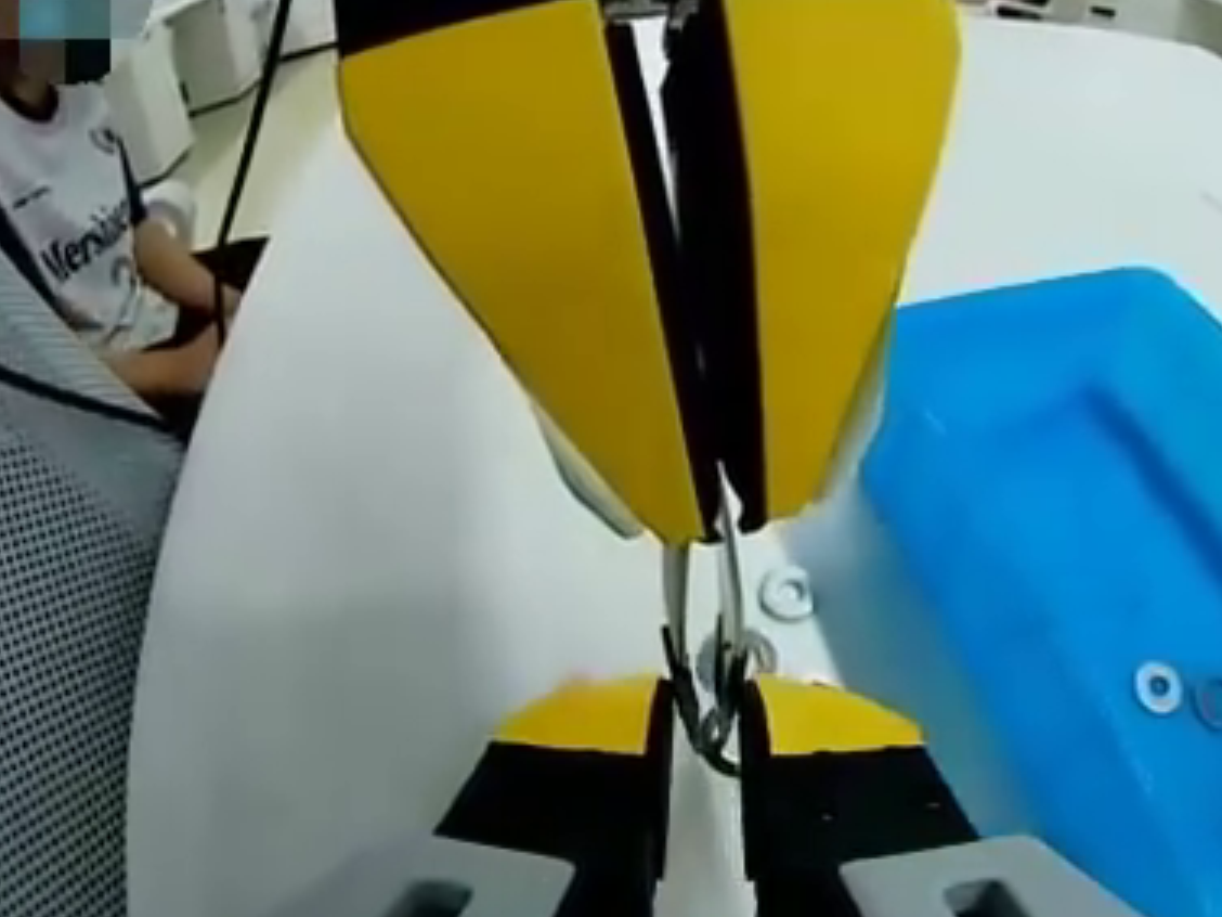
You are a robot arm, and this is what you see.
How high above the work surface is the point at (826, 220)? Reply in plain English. Measured up from the work surface, the point at (826, 220) is at 13.2 centimeters.
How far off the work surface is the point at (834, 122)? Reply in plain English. Relative to the work surface, the height of the point at (834, 122) is 13.9 centimeters.
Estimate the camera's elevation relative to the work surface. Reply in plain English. The camera is 15.8 centimeters above the work surface.
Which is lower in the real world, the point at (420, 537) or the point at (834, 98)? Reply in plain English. Of the point at (420, 537) and the point at (834, 98), the point at (420, 537) is lower.
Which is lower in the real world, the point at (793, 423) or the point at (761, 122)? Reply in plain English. Of the point at (793, 423) and the point at (761, 122), the point at (793, 423) is lower.
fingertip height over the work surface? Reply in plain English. To bring its tips level with the work surface, the hand must descend 2.8 centimeters.
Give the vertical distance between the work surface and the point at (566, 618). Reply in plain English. Measured up from the work surface, the point at (566, 618) is at 0.0 centimeters.
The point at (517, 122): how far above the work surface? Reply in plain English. Measured up from the work surface, the point at (517, 122) is at 14.1 centimeters.
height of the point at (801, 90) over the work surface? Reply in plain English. Measured up from the work surface, the point at (801, 90) is at 14.1 centimeters.
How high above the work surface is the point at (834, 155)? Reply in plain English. The point at (834, 155) is 13.6 centimeters above the work surface.
